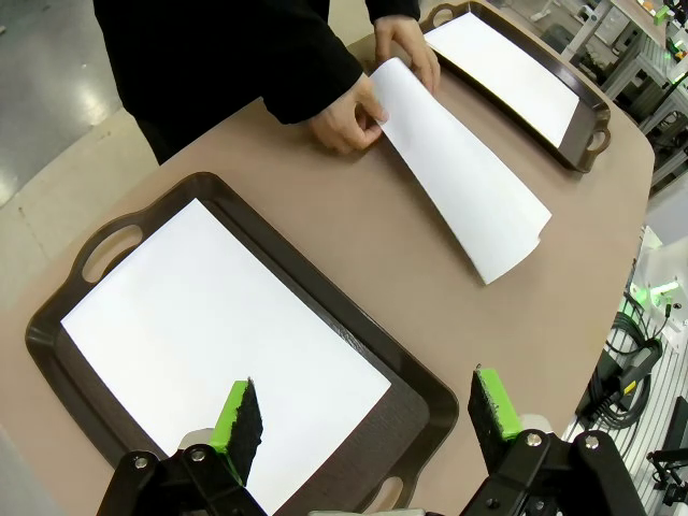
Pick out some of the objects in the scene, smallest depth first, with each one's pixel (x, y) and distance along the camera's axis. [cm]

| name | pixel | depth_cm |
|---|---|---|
| dark brown tray | [417, 412] | 38.0 |
| coiled black cable | [615, 420] | 56.1 |
| dark brown tray | [587, 135] | 61.0 |
| coiled black cable | [622, 321] | 65.4 |

